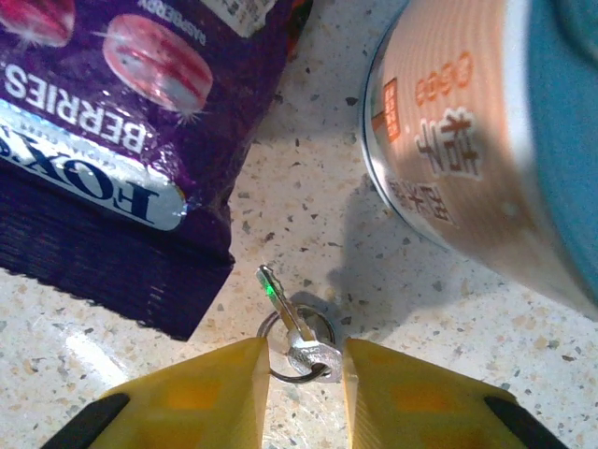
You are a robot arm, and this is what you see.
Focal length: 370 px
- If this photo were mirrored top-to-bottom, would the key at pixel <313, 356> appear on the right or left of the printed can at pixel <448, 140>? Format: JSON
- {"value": "left"}
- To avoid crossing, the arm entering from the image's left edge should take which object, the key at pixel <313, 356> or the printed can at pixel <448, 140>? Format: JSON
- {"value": "the key"}
